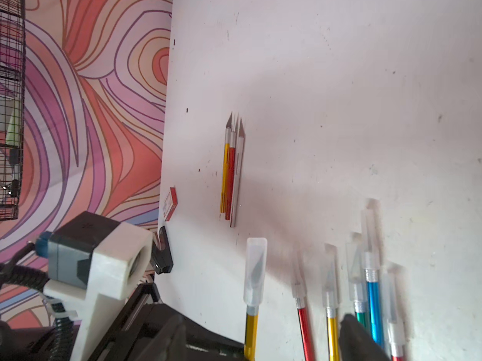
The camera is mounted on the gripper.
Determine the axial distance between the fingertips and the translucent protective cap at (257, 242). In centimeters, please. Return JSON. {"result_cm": 6.9}
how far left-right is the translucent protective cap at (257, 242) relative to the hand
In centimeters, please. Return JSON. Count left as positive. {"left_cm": 0.6}
